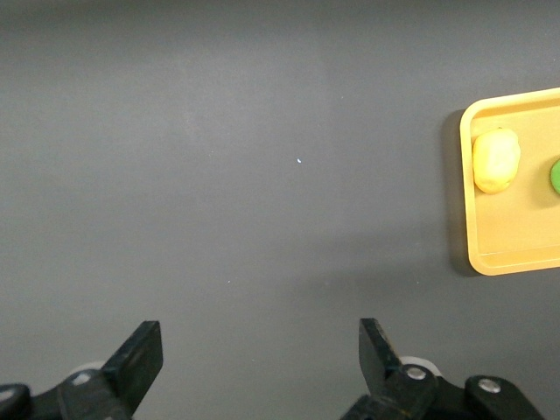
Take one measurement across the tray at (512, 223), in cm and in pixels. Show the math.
Real size ≈ 26.4 cm
Edge pixels: (510, 95), (510, 272)
Size in the image = 272 - 95 = 177 px
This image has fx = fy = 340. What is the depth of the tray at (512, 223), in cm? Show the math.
Distance from the camera = focal length · real size / size in the image = 340 · 26.4 / 177 = 50.7 cm
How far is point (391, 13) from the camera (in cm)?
49.2
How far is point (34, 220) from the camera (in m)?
0.551
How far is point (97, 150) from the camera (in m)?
0.531
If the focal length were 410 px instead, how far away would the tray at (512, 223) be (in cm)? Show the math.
Distance from the camera = focal length · real size / size in the image = 410 · 26.4 / 177 = 61.2 cm
